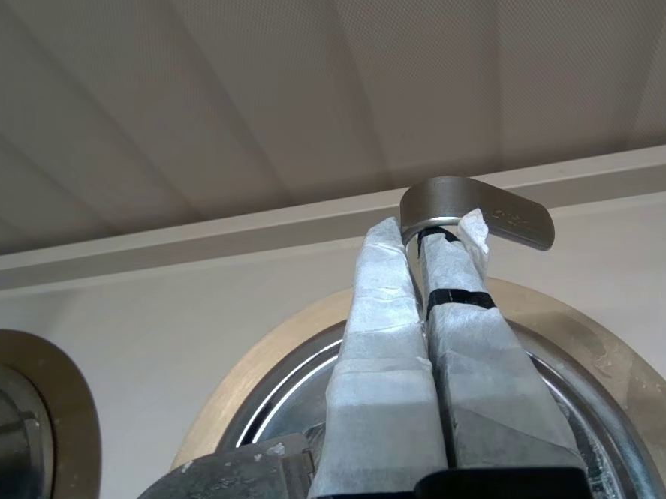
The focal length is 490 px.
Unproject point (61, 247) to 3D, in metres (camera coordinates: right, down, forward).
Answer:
(-0.213, -0.001, 0.402)

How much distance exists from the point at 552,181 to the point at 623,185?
0.045m

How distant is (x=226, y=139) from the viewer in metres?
0.295

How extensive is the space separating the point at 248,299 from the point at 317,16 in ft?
0.662

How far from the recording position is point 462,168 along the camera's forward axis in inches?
12.36

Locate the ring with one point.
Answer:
[652,377]

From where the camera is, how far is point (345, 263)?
347 mm

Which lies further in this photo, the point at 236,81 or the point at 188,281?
the point at 188,281

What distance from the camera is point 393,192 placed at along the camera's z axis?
0.339 meters

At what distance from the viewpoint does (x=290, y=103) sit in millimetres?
267

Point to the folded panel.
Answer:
(224,481)

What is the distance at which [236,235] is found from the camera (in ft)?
1.180

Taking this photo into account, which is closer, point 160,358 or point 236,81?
point 236,81

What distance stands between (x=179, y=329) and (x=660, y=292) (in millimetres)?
314

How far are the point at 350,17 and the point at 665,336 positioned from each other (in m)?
0.232

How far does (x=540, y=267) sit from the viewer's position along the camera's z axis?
0.297 m

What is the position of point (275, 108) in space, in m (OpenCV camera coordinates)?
(-0.030, -0.077, 0.271)

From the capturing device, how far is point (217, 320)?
13.93 inches
